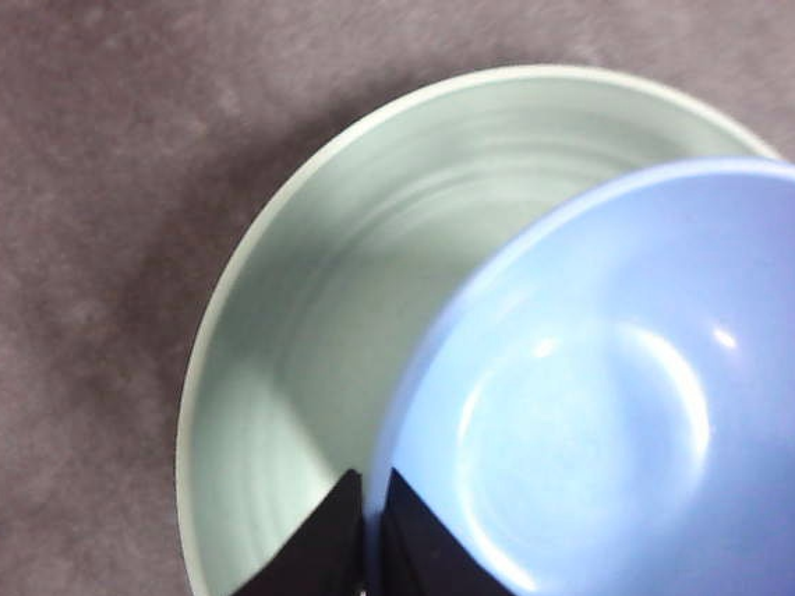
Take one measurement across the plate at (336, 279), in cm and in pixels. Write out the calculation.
Physical size ≈ 15.2 cm
Opposite edges: (177, 451), (637, 78)
Apparent size = √((637 − 177)² + (451 − 78)²) = 592 px
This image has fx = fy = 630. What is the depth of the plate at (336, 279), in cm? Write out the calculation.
Depth = focal length × physical size / apparent size = 630 × 15.2 / 592 = 16.2 cm
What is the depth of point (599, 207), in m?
0.118
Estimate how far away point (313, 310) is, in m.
0.176
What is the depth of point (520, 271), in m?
0.142
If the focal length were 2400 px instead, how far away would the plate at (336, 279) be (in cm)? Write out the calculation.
Depth = focal length × physical size / apparent size = 2400 × 15.2 / 592 = 61.6 cm
